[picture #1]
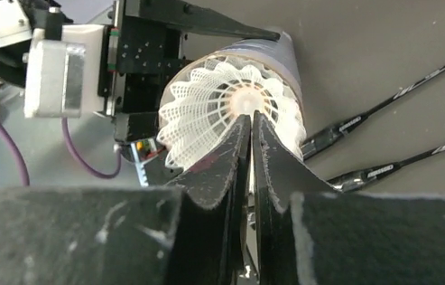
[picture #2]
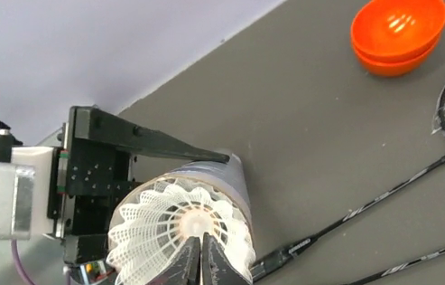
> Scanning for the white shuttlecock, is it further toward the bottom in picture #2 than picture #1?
yes
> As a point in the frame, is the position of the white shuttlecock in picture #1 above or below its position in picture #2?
above
